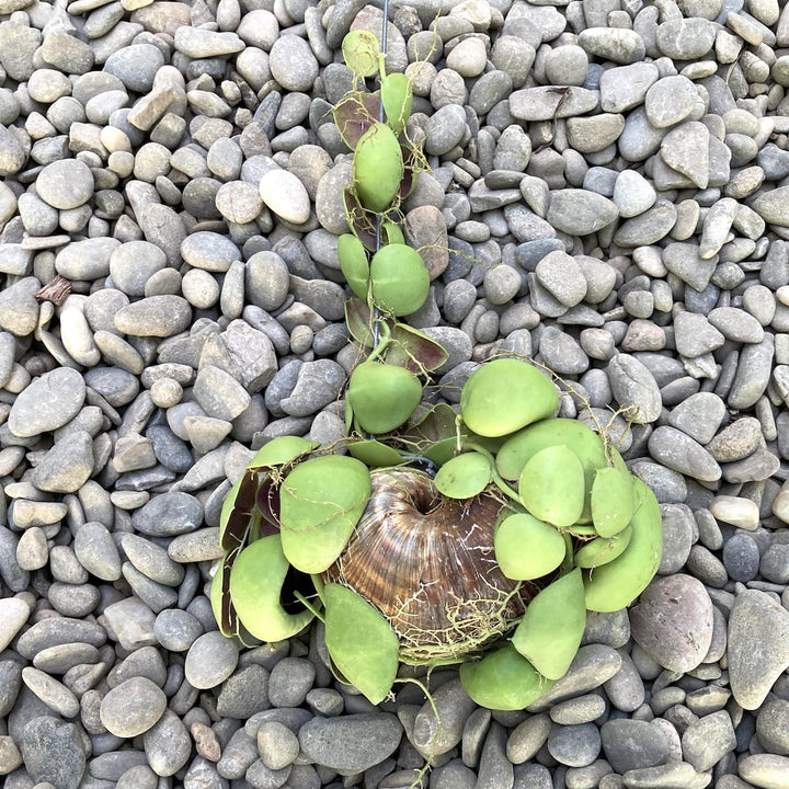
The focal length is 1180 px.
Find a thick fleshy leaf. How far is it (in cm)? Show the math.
Position in the image: (631, 560)
Opposite edges: (604, 610), (656, 499)
Span in pixels = √((656 − 604)² + (610 − 499)²) = 123 px
Real span ≈ 6.0 cm
Distance from the camera = focal length × real span ÷ span in pixels = 1180 × 6.0 ÷ 123 = 57.6 cm
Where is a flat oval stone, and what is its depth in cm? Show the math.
Position in the image: (351, 740)
Opposite edges: (301, 745), (401, 735)
Span in pixels = √((401 − 301)² + (745 − 735)²) = 100 px
Real span ≈ 5.2 cm
Distance from the camera = focal length × real span ÷ span in pixels = 1180 × 5.2 ÷ 100 = 61.4 cm
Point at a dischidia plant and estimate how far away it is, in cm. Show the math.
Position in the image: (431, 480)
Opposite edges: (349, 36), (486, 705)
Span in pixels = √((486 − 349)² + (705 − 36)²) = 683 px
Real span ≈ 33.3 cm
Distance from the camera = focal length × real span ÷ span in pixels = 1180 × 33.3 ÷ 683 = 57.5 cm
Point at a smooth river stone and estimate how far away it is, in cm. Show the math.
Position in the image: (674, 621)
Opposite edges: (670, 575), (679, 672)
Span in pixels = √((679 − 670)² + (672 − 575)²) = 97 px
Real span ≈ 5.1 cm
Distance from the camera = focal length × real span ÷ span in pixels = 1180 × 5.1 ÷ 97 = 62.0 cm
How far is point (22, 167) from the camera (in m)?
0.740
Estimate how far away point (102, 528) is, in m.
0.658
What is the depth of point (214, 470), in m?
0.665
